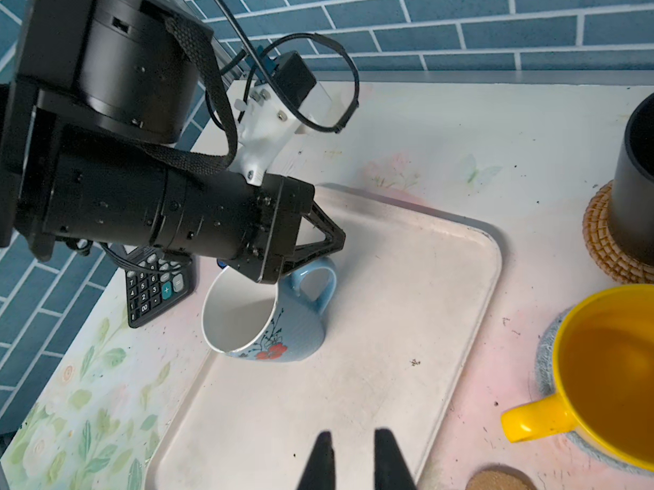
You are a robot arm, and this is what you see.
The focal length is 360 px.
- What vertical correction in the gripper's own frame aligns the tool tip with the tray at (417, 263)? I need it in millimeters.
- 96 mm down
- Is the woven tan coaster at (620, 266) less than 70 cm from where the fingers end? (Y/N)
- Y
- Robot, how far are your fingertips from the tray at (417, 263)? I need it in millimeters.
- 281 mm
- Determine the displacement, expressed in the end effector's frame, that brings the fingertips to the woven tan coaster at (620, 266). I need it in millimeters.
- 215 mm right, then 56 mm down, then 182 mm forward
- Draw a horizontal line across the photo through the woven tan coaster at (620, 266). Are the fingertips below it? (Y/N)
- Y
